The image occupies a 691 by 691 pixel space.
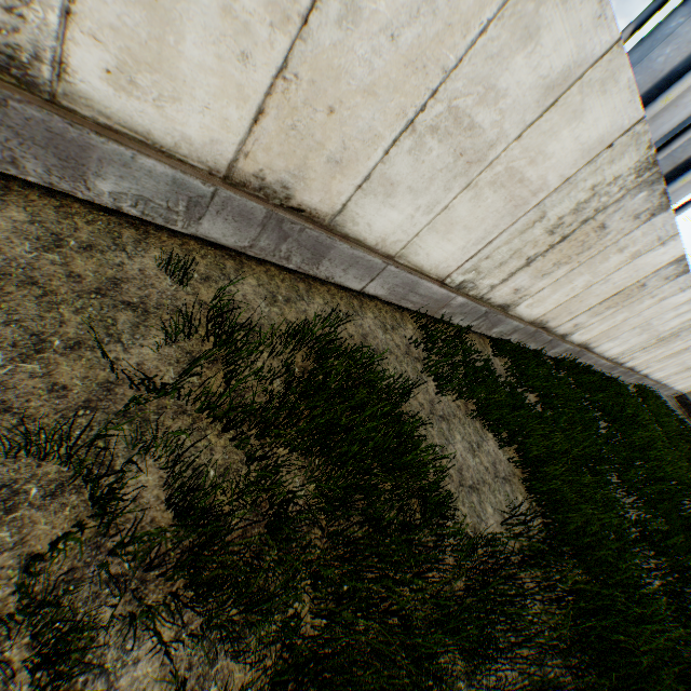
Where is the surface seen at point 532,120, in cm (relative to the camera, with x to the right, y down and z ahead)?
(193, -232, 356)

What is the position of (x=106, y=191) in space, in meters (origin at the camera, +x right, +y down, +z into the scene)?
(-2.07, -1.33, 2.99)

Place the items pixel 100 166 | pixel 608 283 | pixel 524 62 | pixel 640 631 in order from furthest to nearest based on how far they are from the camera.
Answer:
1. pixel 608 283
2. pixel 640 631
3. pixel 524 62
4. pixel 100 166

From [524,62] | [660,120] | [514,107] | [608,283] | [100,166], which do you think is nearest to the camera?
[100,166]

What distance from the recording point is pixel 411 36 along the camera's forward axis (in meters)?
2.66

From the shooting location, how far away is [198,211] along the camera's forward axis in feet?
11.1

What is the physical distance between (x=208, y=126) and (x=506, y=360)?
7.74 m

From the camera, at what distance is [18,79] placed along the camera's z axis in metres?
2.28

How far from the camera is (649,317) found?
1012 centimetres

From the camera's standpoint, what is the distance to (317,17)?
242cm

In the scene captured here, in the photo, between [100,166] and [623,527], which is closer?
[100,166]

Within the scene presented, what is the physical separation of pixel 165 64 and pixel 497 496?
587cm

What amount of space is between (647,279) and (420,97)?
7.68m

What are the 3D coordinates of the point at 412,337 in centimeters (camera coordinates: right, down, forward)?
(115, -14, 586)

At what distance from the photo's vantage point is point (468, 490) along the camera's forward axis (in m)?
4.52

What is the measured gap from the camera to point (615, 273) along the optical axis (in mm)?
7070

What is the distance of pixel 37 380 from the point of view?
2225mm

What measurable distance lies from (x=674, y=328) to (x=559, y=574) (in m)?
11.9

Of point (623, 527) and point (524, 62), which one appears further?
point (623, 527)

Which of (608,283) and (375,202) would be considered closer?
(375,202)

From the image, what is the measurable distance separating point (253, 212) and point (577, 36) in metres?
3.27

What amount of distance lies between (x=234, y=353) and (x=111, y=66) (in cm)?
218

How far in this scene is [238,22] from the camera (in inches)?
91.6
